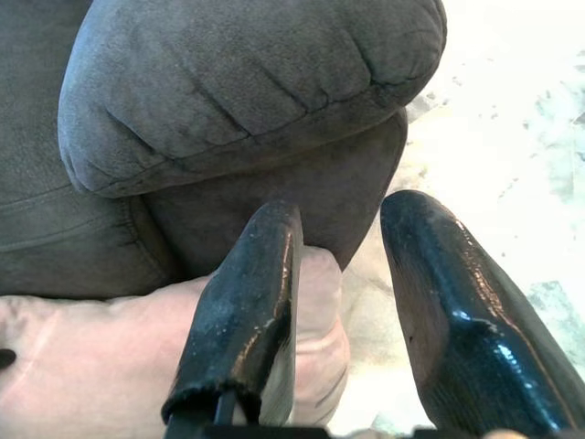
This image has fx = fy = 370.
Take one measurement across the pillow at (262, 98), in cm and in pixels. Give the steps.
Physical span ≈ 22.0 cm
Edges: (60, 98), (412, 98)
Span in the image = 412 - 60 = 352 px
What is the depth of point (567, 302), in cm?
66.3
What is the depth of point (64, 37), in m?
0.36
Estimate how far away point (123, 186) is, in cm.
23.8
